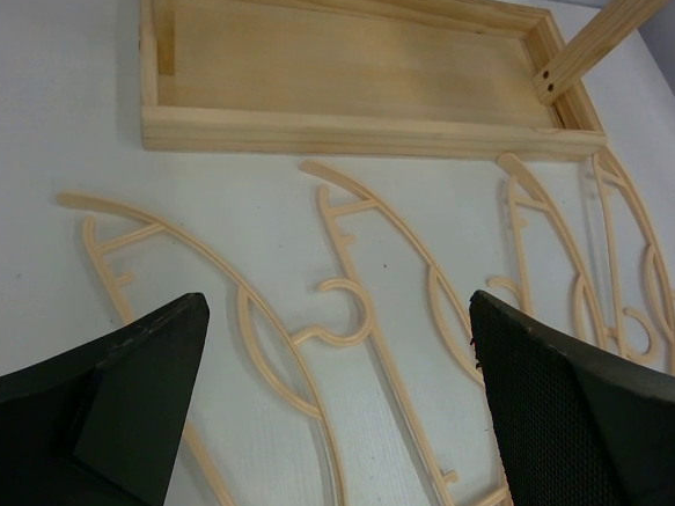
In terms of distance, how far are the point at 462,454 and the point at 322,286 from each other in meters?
0.203

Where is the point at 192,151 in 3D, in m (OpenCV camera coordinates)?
(-0.147, -0.103, 0.453)

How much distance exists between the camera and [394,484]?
1.289 ft

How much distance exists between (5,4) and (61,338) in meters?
0.363

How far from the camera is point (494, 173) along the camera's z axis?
573 millimetres

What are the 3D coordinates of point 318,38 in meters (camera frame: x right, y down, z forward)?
(-0.024, -0.271, 0.565)

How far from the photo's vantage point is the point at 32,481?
0.068 m

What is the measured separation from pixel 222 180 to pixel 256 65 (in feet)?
0.525

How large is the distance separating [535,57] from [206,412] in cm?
65.6

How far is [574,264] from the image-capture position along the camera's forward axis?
21.84 inches

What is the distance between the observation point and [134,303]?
382 mm

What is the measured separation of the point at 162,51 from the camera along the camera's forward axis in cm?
44.8

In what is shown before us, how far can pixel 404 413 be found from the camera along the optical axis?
41.7 centimetres

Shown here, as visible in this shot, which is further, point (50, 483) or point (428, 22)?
point (428, 22)

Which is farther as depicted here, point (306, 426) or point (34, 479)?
point (306, 426)

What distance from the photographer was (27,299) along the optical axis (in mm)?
358

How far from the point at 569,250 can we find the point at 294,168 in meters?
0.352

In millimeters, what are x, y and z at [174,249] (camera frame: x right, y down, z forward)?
(-149, -3, 410)

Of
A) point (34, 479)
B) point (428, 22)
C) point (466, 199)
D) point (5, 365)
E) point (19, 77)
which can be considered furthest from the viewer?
point (428, 22)

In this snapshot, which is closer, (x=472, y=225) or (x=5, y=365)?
(x=5, y=365)

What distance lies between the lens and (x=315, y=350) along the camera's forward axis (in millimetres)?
415

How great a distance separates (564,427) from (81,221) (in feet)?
1.358

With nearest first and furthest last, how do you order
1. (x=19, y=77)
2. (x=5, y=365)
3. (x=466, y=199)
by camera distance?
(x=5, y=365) < (x=19, y=77) < (x=466, y=199)
